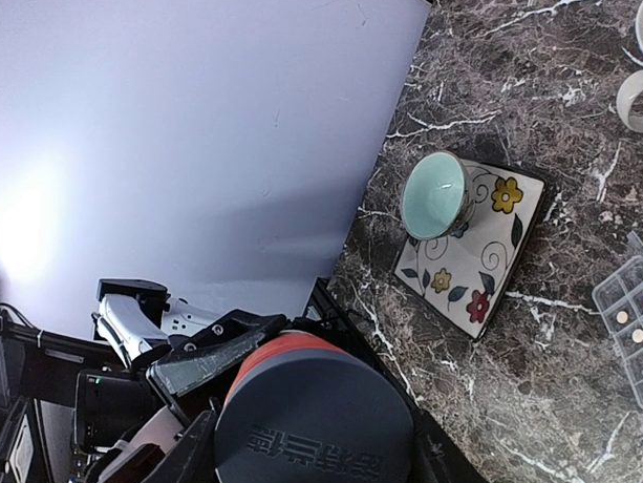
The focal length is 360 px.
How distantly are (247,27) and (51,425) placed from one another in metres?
5.02

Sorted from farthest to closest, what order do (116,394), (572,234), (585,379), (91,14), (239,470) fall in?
(91,14)
(572,234)
(585,379)
(116,394)
(239,470)

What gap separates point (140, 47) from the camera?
1.789 ft

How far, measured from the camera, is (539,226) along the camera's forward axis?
363 millimetres

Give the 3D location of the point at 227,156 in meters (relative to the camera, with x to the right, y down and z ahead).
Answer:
(-0.184, -0.166, 0.675)

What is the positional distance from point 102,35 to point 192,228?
433mm

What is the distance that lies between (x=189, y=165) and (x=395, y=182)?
0.39 metres

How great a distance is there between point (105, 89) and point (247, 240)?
0.42 m

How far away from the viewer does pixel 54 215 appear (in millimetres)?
587

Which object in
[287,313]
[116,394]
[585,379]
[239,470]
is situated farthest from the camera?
[287,313]

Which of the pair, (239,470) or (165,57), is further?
(165,57)

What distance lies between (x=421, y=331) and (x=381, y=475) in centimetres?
45.0

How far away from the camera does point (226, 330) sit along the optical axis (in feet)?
0.64

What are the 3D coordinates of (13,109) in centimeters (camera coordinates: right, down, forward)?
(-60.0, -26.1, 48.9)

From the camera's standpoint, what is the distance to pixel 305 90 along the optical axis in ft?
2.22

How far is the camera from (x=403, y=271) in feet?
1.80

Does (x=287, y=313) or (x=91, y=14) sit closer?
(x=91, y=14)

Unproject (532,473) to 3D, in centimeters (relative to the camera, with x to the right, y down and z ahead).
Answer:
(22.5, 24.2, 28.0)

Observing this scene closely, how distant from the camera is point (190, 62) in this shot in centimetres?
58.8

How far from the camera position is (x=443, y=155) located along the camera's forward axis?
1.432 ft

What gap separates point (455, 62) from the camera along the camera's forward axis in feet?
1.80

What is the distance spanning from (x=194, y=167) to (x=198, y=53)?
0.735 feet
